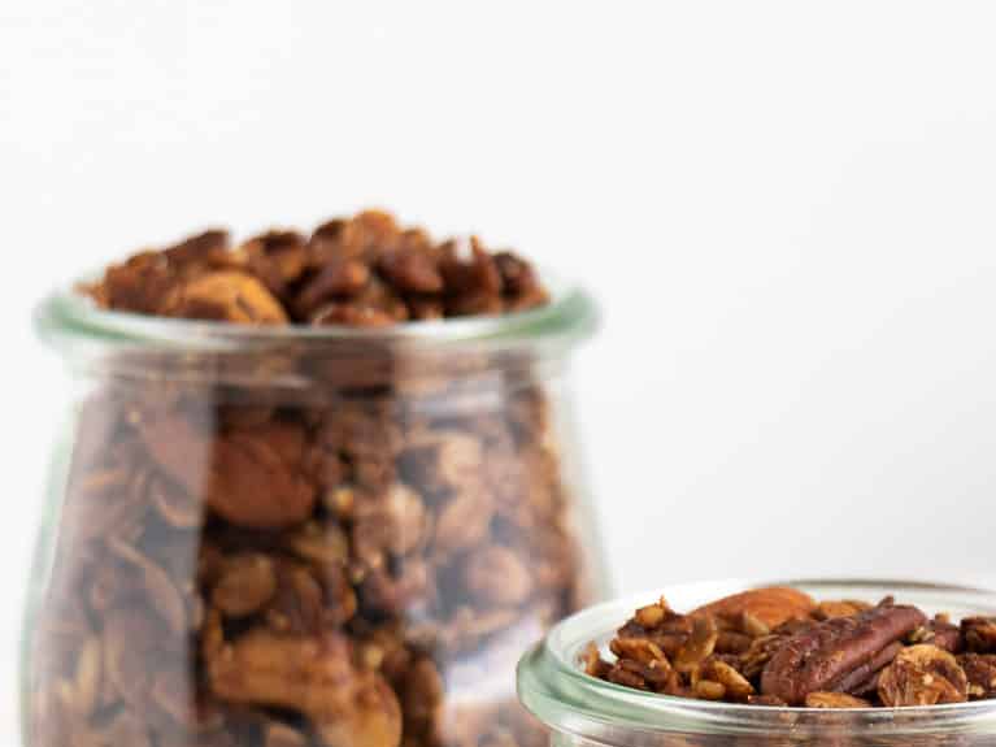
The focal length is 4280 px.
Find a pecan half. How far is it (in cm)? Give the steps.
Location: (836, 651)
Endpoints: (762, 686), (921, 615)
Apparent size = √((921 - 762)² + (686 - 615)²) = 174 px
True size ≈ 1.8 cm
Depth = focal length × true size / apparent size = 4280 × 1.8 / 174 = 44.3 cm
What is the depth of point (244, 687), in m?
0.540
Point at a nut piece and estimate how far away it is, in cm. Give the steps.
Location: (313, 689)
Endpoints: (218, 650), (398, 729)
Apparent size = √((398 - 218)² + (729 - 650)²) = 197 px
True size ≈ 2.5 cm
Depth = focal length × true size / apparent size = 4280 × 2.5 / 197 = 54.3 cm
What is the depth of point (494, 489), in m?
0.556
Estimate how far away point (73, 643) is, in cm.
55.5
